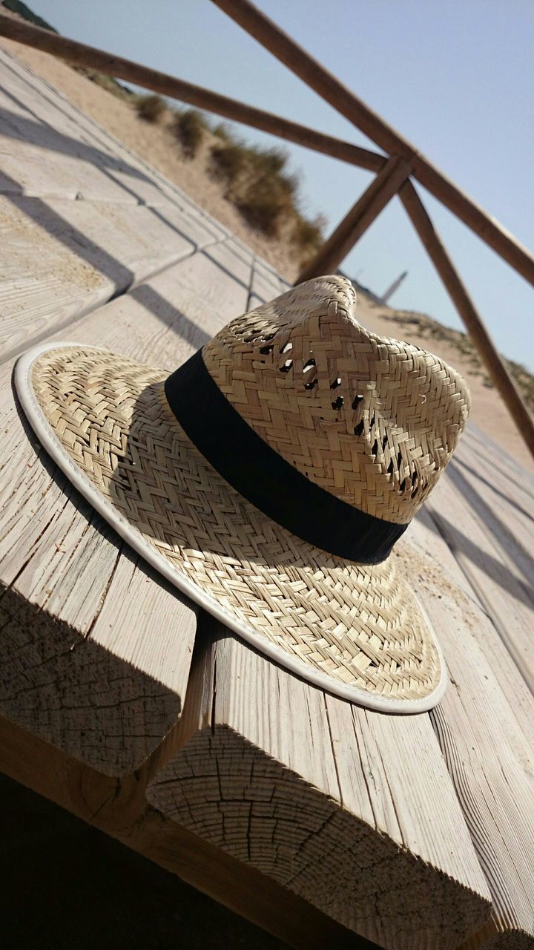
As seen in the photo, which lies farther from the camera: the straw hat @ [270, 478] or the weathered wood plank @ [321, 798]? The straw hat
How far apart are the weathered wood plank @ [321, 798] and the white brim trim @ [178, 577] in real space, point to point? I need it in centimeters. 13.3 centimeters
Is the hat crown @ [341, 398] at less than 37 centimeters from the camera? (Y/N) N
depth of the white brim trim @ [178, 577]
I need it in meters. 0.518 meters
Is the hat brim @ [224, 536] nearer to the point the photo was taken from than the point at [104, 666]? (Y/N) N
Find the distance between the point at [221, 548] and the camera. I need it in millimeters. 556 millimeters
